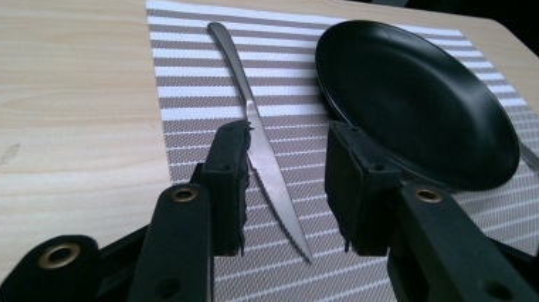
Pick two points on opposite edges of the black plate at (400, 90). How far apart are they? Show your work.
Actual size ≈ 20.5 cm
Edge pixels: (327, 31), (508, 177)
Size in pixels = √((508 - 327)² + (177 - 31)²) = 233 px
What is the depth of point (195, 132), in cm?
22.6
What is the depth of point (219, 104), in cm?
24.8
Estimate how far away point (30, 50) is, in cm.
22.9
